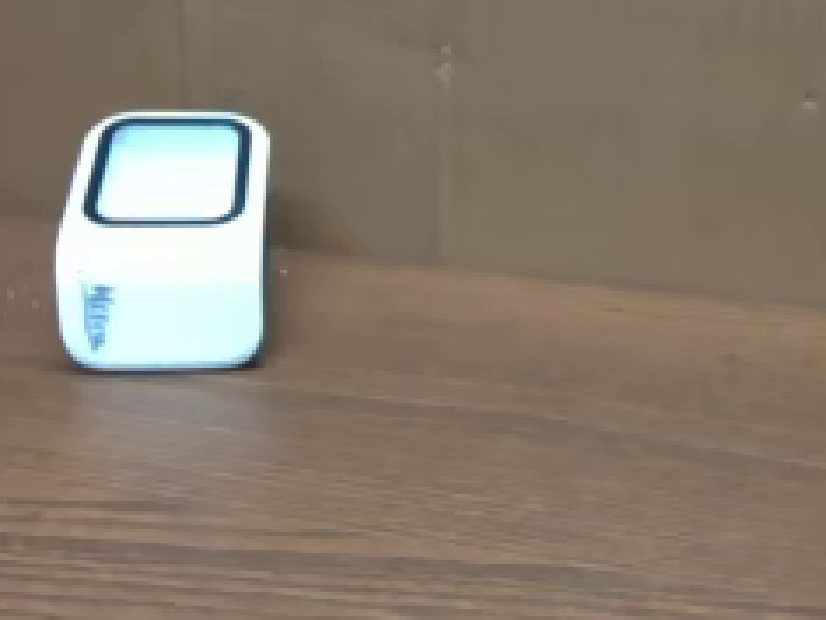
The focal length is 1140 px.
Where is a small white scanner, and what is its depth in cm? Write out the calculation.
Pixel: (159, 250)
Endpoints: (57, 241), (264, 241)
Apparent span = 264 - 57 = 207 px
Actual span ≈ 8.9 cm
Distance from the camera = focal length · actual span / apparent span = 1140 · 8.9 / 207 = 49.0 cm
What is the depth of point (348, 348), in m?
0.552
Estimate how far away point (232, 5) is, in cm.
61.4
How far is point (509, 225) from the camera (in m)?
0.635
